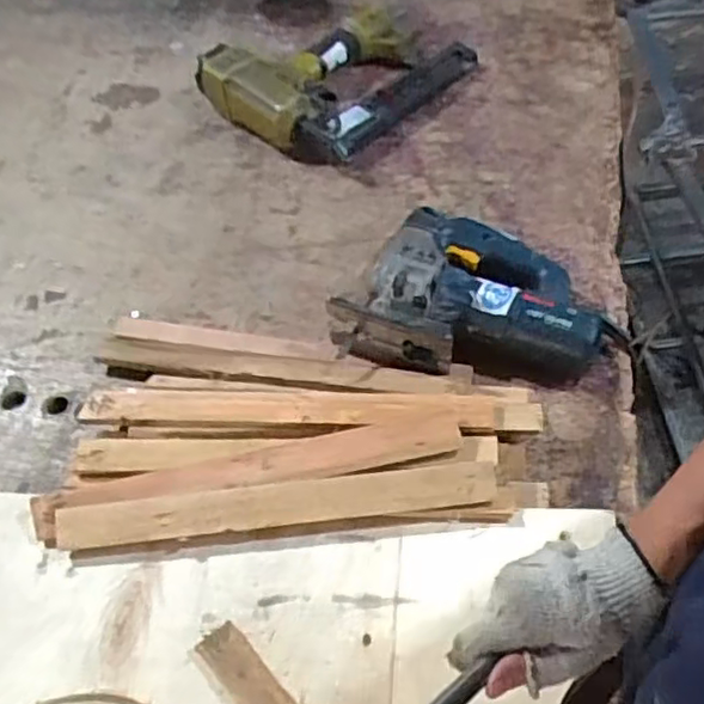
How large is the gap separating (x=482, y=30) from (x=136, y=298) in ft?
1.894

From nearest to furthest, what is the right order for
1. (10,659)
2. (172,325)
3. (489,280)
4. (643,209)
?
(10,659) → (489,280) → (172,325) → (643,209)

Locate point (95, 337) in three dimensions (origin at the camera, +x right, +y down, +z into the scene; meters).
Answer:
(-0.257, -0.011, 0.828)

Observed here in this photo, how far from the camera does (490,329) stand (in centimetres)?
70.9

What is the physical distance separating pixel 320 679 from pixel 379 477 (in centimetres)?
16.8

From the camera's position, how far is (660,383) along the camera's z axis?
1.482 meters

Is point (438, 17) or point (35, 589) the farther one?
point (438, 17)

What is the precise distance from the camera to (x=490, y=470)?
0.620 metres

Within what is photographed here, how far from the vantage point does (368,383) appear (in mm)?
716

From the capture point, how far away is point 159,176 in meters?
0.960

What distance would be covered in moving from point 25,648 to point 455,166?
654 mm

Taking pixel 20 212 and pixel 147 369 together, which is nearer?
pixel 147 369

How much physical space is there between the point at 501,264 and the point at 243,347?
0.904ft

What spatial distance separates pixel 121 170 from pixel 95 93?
0.518 feet

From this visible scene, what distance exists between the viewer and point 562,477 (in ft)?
2.173

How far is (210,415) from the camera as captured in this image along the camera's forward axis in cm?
70.3

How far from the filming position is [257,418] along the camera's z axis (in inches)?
27.33

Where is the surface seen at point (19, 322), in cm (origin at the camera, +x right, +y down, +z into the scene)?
(-33.7, -2.6, 85.0)

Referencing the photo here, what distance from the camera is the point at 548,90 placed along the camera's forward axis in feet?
3.110

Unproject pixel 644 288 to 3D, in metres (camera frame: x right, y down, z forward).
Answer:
(0.652, -0.143, 1.594)

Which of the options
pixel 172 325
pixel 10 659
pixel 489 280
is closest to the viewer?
pixel 10 659

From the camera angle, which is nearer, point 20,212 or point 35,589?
point 35,589

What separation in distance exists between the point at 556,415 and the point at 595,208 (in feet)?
0.898
